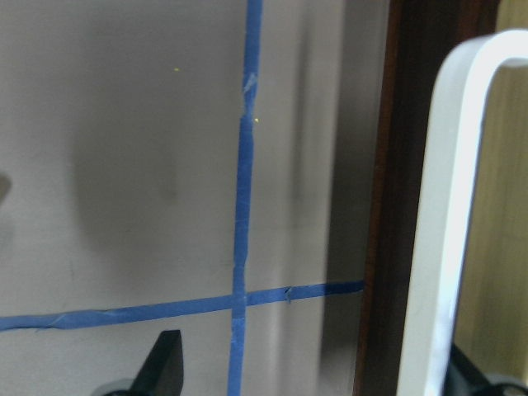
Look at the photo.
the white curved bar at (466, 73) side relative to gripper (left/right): right
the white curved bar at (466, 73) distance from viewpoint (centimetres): 13
